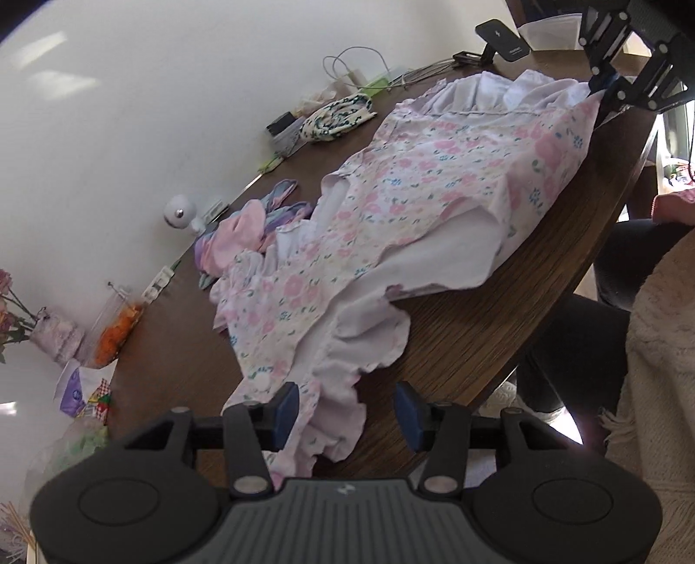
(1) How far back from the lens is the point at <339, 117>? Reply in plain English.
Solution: Looking through the camera, the point at <339, 117> is about 563mm away.
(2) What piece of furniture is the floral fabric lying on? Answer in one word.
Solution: Table
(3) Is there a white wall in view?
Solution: Yes, behind the table.
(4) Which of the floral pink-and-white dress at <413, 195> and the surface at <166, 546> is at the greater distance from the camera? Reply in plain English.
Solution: For the floral pink-and-white dress at <413, 195> versus the surface at <166, 546>, the deeper object is the floral pink-and-white dress at <413, 195>.
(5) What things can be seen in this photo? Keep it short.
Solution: Floral garment, table, cables, flowers, bundled cloths, black grippers
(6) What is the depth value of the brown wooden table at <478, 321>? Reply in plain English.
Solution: From the lens, the brown wooden table at <478, 321> is about 171mm away.
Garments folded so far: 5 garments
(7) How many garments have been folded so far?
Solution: So far, 5 garments have been folded.
